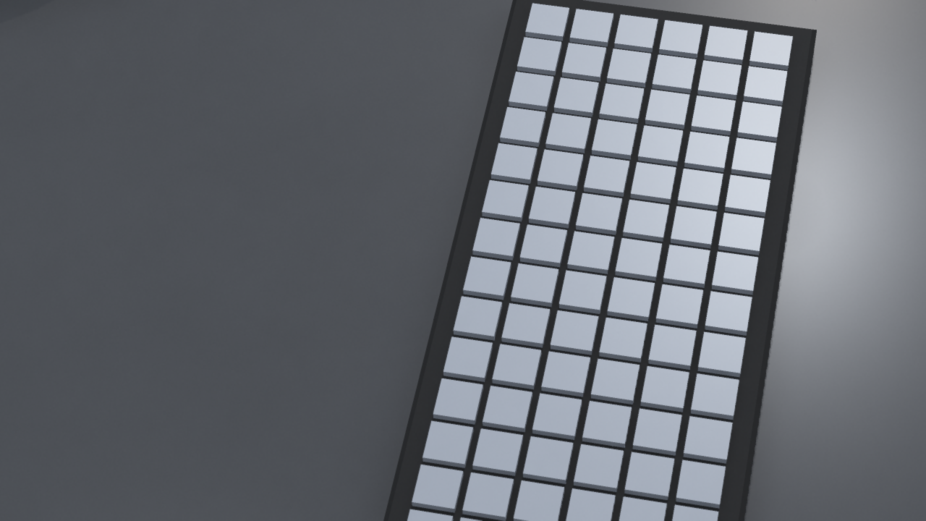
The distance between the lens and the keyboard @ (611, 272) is 0.887 m.
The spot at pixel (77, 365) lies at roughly 0.889 m from the camera.
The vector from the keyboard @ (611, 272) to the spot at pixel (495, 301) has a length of 0.048 m.
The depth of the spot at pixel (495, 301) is 0.878 m.
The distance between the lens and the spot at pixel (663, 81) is 0.937 m.
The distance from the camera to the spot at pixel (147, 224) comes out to 0.927 m.
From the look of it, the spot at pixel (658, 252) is 0.888 m from the camera.
